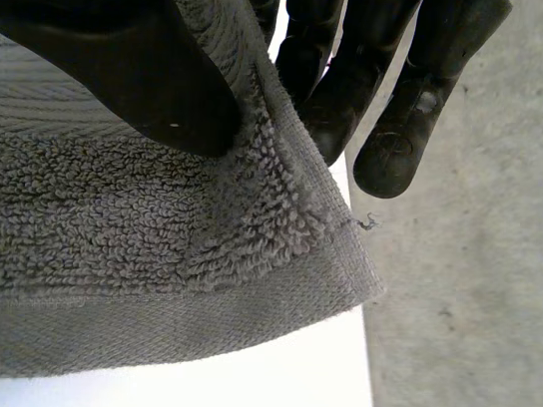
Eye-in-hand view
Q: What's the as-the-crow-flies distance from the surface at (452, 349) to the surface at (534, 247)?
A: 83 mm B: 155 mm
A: B
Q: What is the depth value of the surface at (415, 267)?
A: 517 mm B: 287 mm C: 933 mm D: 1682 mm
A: A
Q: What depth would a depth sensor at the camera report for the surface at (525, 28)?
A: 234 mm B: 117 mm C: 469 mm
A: C
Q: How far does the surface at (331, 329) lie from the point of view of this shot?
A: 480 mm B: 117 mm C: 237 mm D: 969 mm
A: A
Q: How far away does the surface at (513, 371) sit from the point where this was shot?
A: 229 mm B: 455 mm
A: B
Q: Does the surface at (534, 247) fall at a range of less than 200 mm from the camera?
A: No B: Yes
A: A
